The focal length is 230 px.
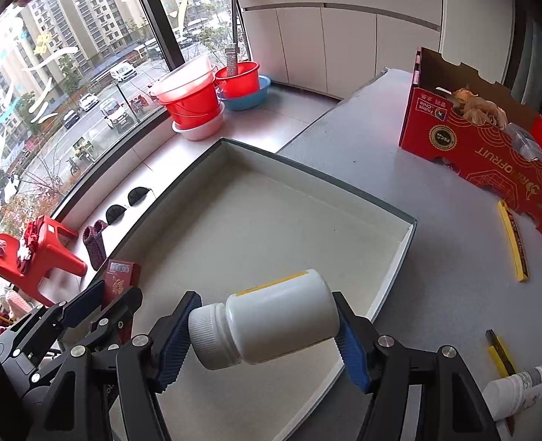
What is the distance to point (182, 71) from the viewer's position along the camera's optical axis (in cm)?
88.2

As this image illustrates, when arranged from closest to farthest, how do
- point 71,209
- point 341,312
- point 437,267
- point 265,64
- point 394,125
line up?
point 341,312, point 437,267, point 394,125, point 71,209, point 265,64

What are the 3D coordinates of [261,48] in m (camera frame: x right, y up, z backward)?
(-0.054, 1.134, -1.201)

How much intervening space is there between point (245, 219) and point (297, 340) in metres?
0.142

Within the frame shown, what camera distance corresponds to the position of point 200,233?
211mm

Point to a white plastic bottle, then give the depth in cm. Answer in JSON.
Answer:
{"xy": [273, 320], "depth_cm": 8.4}

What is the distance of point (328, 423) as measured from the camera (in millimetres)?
113

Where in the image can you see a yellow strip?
(515, 249)

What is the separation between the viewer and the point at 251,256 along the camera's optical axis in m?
0.191

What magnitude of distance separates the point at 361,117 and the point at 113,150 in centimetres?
137.3

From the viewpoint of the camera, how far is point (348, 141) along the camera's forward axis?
10.13 inches

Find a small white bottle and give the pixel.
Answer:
(515, 391)

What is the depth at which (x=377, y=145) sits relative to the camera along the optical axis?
0.249 meters

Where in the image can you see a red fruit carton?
(485, 145)

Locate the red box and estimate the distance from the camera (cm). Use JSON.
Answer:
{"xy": [122, 275], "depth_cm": 15.0}

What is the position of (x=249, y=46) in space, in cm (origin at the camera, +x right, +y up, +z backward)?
(-13.7, 119.6, -124.1)

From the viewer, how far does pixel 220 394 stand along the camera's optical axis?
132 millimetres

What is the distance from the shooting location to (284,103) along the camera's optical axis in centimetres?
130.0

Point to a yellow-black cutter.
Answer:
[500,353]

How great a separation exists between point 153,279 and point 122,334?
6.8 centimetres

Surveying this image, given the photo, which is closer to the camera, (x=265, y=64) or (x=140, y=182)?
(x=140, y=182)

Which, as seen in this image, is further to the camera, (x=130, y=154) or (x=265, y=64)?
(x=265, y=64)

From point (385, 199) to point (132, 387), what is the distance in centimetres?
23.4
